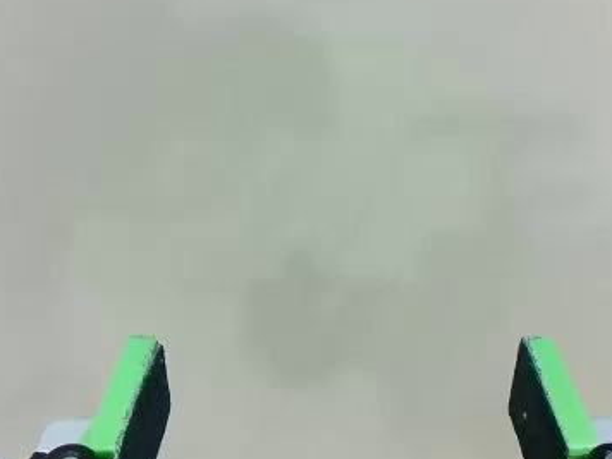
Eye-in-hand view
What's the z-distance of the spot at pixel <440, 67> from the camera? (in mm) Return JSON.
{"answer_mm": 276}
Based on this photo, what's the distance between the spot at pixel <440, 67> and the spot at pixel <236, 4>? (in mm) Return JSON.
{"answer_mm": 98}
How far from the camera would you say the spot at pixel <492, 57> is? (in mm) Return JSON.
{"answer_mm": 280}
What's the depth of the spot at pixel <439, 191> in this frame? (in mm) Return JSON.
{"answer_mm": 273}
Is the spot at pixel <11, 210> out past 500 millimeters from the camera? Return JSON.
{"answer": false}
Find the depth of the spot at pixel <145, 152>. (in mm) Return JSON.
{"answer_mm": 255}
